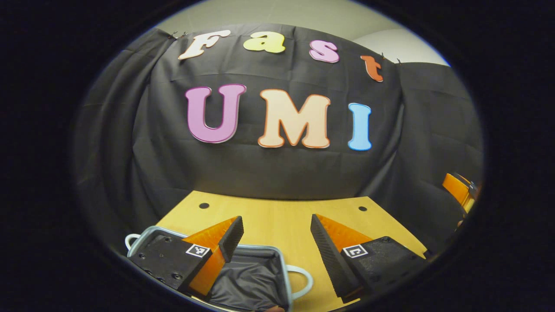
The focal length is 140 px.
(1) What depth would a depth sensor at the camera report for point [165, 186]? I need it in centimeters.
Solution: 62.8 centimetres
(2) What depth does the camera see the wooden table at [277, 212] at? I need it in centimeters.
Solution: 57.2 centimetres
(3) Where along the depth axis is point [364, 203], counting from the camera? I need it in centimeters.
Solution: 61.8 centimetres
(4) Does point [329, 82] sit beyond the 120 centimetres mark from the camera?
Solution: No
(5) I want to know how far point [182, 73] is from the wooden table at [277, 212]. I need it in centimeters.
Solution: 93.1 centimetres
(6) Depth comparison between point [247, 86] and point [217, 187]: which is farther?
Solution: Point [217, 187]
